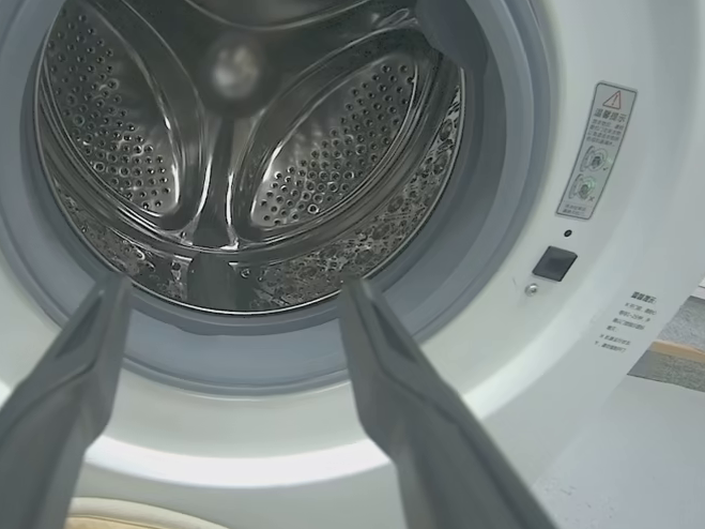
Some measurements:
Estimate how far from the lens the spot at pixel x=347, y=208 is. Roughly is fine.
Answer:
68 cm
Let me check the distance from the spot at pixel x=347, y=208 to the spot at pixel x=149, y=512. Roughly is fine.
Answer:
41 cm
How far is it from the spot at pixel x=465, y=330 over to the spot at pixel x=665, y=56? Roughly is fine.
Answer:
20 cm
Estimate the real-world distance between the spot at pixel x=659, y=373 and the spot at pixel x=228, y=371. Roughly is fine.
Answer:
133 cm
Need the closer of the spot at pixel x=255, y=492 and the spot at pixel x=665, y=56 to the camera.
Answer:
The spot at pixel x=665, y=56
Depth estimate for the spot at pixel x=149, y=512, please. Roughly is fine.
Answer:
39 cm
Compute the depth of the spot at pixel x=465, y=330 in camera coordinates. Roughly is fine.
Answer:
40 cm
Please report the distance between the lens and the spot at pixel x=659, y=373. Roughly is fine.
Answer:
142 cm
